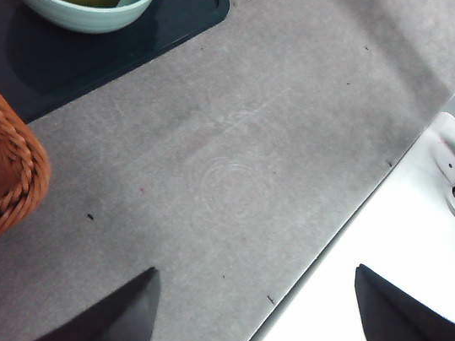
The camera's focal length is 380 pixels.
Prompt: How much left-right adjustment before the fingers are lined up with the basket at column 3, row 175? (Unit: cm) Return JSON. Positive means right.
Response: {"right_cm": -15.9}

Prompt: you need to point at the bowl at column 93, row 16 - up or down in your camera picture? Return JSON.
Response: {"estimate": "up"}

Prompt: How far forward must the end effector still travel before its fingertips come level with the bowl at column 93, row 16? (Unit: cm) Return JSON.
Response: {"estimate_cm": 20.9}

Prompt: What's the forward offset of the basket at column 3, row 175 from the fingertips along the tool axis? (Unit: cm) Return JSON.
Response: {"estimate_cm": 12.1}

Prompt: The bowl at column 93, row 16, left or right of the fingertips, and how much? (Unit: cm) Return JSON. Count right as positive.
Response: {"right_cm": -12.5}

